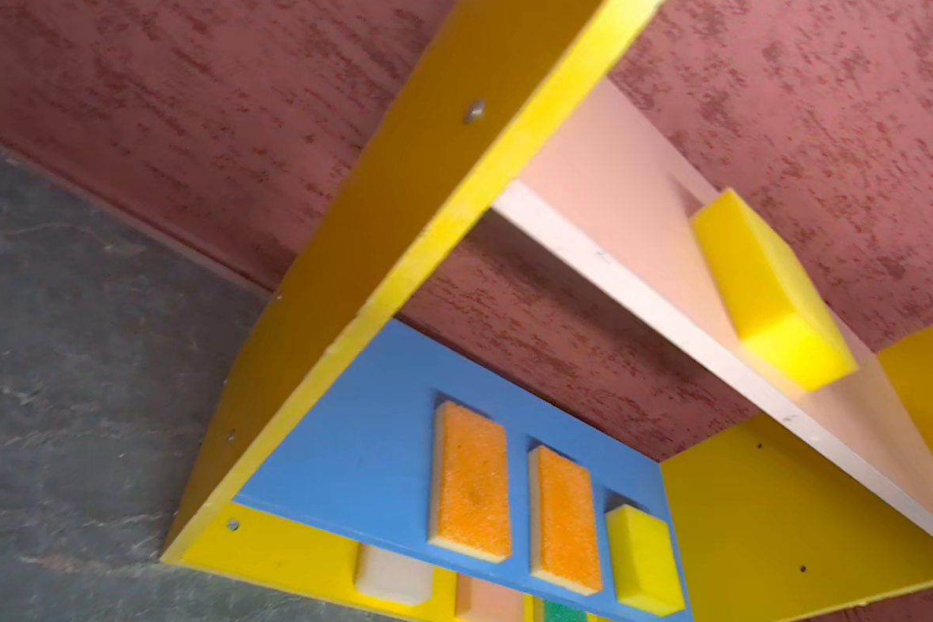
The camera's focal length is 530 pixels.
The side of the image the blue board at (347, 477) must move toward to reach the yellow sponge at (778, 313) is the right.
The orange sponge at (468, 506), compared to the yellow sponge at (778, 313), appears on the left side in the image.
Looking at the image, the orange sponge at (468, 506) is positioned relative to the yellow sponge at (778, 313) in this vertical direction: down.
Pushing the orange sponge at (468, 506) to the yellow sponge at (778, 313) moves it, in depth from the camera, closer
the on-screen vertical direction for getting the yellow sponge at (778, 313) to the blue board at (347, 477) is down
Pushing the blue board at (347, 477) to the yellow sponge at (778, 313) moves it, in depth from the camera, closer
